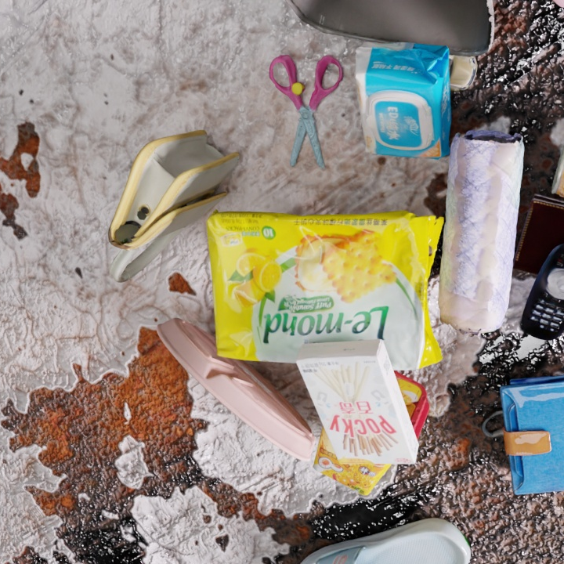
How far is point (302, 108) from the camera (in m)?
0.80
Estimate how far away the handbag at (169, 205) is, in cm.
80.9
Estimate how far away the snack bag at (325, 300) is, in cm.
72.8
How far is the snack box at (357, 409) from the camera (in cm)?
72.1
